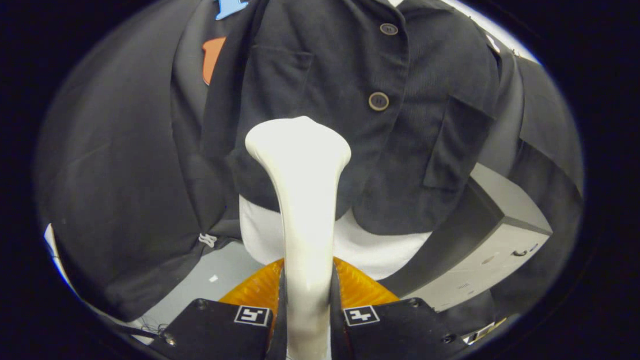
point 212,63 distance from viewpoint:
45 centimetres
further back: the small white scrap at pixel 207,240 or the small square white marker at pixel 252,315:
the small white scrap
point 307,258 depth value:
10 centimetres
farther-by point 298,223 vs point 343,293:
3 centimetres
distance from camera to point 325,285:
10 centimetres
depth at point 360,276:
10 centimetres
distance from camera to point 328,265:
11 centimetres
